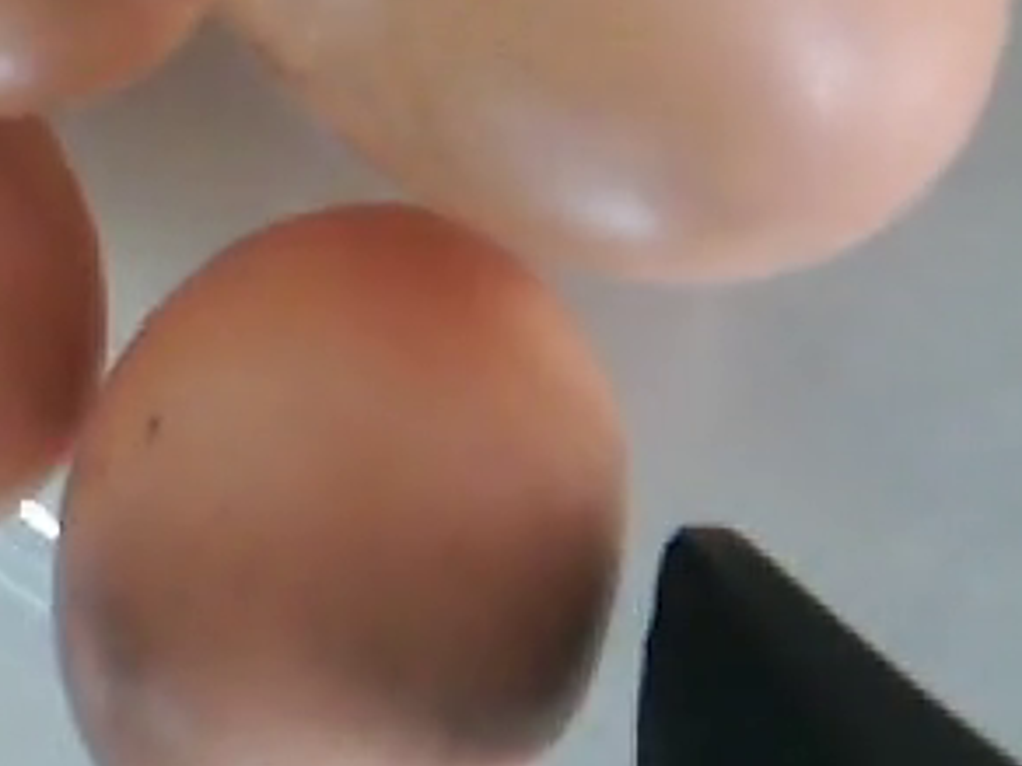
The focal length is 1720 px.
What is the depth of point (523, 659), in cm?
11.4
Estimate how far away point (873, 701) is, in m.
0.094
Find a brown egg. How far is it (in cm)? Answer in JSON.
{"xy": [351, 480], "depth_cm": 11.2}
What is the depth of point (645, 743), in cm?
11.9
